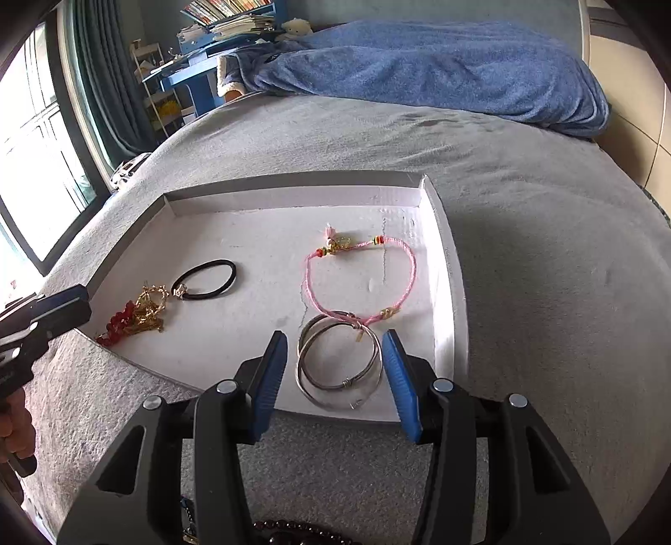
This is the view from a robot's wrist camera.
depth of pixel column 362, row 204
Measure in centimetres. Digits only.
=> 22.7
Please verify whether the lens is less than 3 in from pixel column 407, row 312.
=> no
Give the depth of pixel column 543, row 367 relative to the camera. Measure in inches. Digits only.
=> 4.5
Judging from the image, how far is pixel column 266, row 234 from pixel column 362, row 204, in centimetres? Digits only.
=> 9.0
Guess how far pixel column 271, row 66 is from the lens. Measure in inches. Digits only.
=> 26.5
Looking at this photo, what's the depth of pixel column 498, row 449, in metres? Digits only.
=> 0.052
